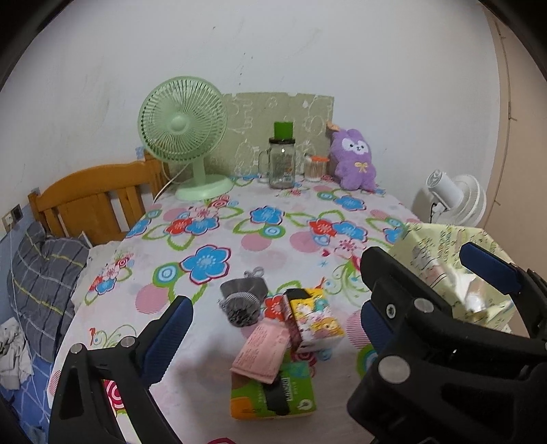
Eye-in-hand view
Find the distance between the grey drawstring pouch @ (241, 301) and the floral tabletop @ (239, 239).
About 17.7 centimeters.

Based on this photo, what's the distance between the pink packet @ (260, 352) and the pale green fabric bin @ (444, 246)?
About 29.5 centimeters.

Wider than 3.2 centimeters? I mean the grey drawstring pouch @ (241, 301). Write 1 for yes and 0 for no.
1

what's the real distance the green tissue pack @ (274, 396) to the yellow cartoon-print tissue pack @ (316, 321)
About 9.1 centimeters.

